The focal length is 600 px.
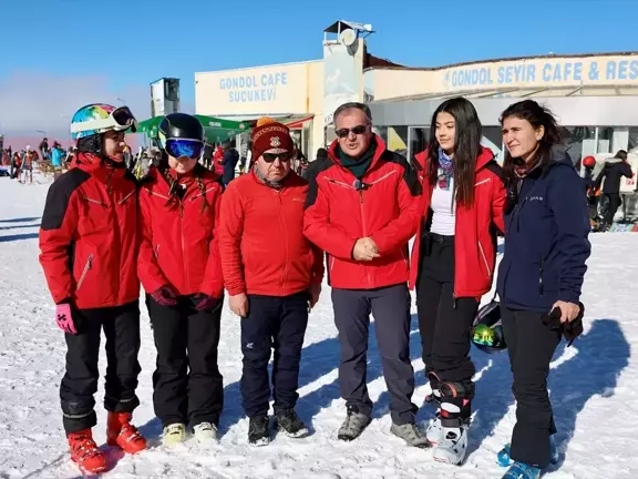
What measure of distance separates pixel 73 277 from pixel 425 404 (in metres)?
2.38

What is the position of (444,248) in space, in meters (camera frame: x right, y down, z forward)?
(0.71, 0.05, 3.38)

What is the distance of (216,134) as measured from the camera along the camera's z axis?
21.4 meters

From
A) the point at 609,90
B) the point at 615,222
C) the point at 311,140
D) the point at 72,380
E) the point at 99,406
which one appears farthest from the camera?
the point at 311,140

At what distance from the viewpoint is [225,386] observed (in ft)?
14.4

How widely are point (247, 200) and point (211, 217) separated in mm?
244

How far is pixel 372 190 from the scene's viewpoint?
3323 millimetres

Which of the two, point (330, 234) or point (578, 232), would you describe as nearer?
point (578, 232)

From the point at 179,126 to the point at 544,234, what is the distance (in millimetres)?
1953

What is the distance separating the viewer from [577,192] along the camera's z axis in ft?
9.03

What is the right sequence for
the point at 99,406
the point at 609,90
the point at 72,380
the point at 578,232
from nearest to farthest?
the point at 578,232, the point at 72,380, the point at 99,406, the point at 609,90

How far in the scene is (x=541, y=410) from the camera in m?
2.95

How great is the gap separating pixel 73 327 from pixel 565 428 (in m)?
2.93

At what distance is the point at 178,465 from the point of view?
3235 millimetres

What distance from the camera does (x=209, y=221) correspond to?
11.2 ft

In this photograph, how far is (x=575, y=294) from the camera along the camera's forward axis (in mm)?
2699

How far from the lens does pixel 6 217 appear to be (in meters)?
14.6

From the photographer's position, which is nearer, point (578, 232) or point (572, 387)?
point (578, 232)

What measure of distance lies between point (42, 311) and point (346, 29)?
65.8 feet

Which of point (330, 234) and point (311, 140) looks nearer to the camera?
point (330, 234)

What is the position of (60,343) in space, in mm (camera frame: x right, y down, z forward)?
(-2269, 908, 5305)

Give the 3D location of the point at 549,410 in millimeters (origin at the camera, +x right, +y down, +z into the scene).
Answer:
(1145, 849, 2986)

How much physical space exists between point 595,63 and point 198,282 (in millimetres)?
17600
